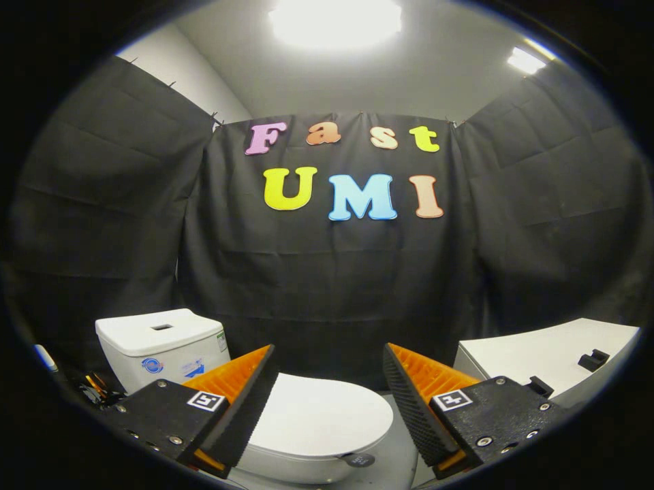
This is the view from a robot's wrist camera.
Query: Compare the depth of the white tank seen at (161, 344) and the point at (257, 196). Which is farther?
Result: point at (257, 196)
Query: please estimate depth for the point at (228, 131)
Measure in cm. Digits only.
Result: 119.5
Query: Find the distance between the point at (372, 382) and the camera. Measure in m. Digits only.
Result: 0.992
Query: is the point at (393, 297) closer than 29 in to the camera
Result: no
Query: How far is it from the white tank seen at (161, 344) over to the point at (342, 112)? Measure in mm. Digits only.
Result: 1604
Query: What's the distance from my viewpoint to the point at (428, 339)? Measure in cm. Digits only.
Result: 100.8
